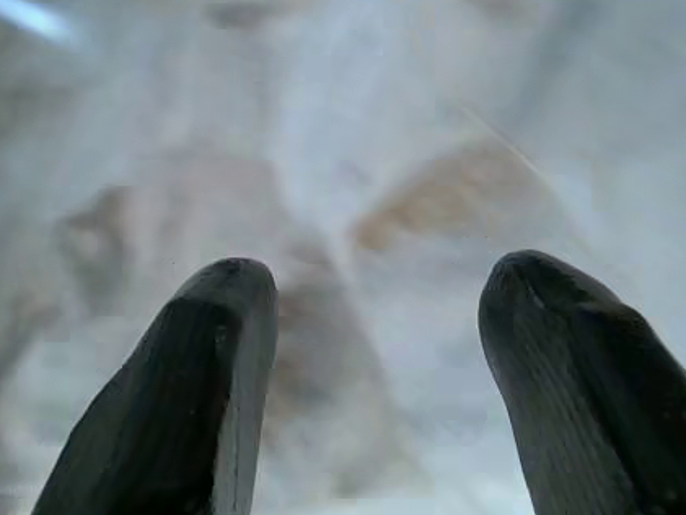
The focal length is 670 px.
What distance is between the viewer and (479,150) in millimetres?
986

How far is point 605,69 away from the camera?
0.896m

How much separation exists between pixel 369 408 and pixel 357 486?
11.3cm

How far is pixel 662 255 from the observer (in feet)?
2.684

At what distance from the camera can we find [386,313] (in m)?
1.019

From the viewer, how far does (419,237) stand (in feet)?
3.335

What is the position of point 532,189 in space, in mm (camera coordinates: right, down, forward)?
(262, -93, 914)

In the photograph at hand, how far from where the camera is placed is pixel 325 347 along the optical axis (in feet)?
3.571

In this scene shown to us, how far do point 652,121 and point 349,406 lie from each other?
590 mm

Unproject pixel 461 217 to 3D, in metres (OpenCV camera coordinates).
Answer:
(0.175, -0.058, 0.973)

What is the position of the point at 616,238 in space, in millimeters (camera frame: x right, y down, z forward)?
(348, -23, 840)

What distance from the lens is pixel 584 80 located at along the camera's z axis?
35.85 inches

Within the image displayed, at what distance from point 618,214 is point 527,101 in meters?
0.220

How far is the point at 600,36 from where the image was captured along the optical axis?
2.991 feet

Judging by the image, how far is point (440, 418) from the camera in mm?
909

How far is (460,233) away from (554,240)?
0.466 ft
